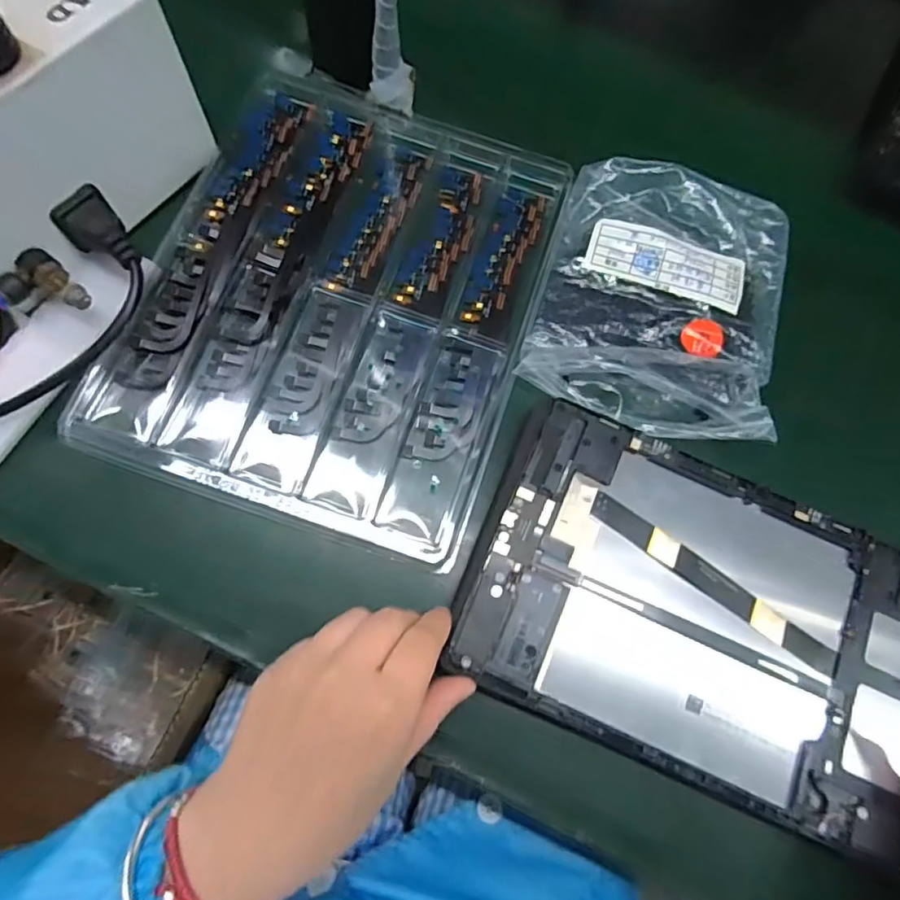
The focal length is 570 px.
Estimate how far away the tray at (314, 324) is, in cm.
33.6
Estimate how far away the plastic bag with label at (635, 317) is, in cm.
34.2
